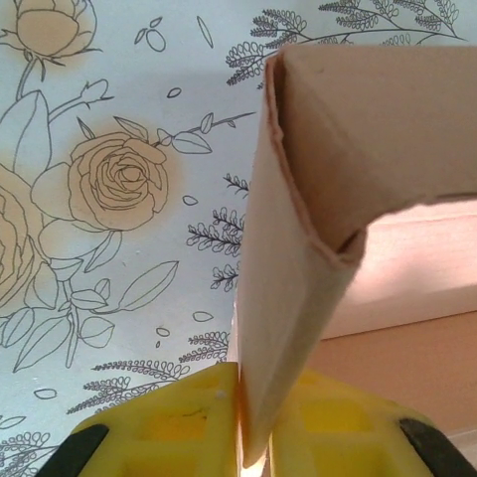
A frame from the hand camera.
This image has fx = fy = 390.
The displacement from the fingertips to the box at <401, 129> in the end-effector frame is 2.2 cm to the right, 6.1 cm up and 0.9 cm back.
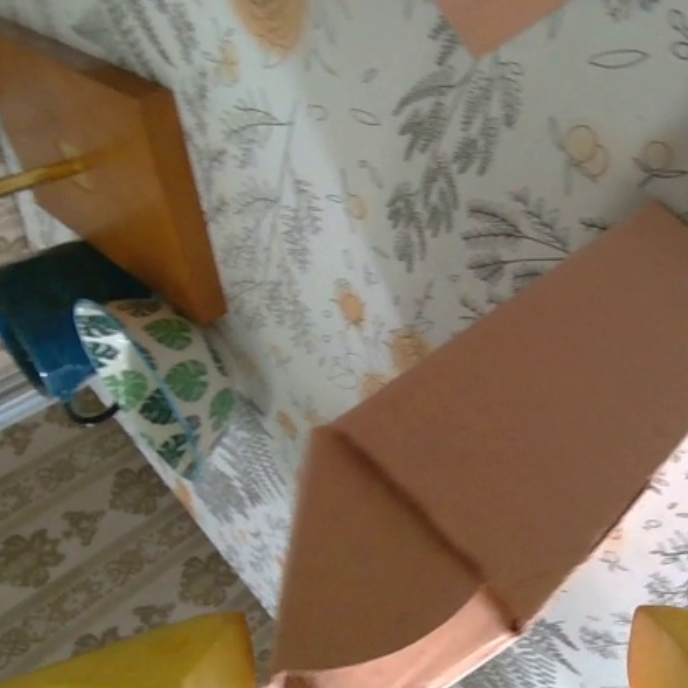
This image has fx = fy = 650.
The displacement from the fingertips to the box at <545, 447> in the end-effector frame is 1.7 cm to the right, 1.9 cm up and 2.3 cm forward.
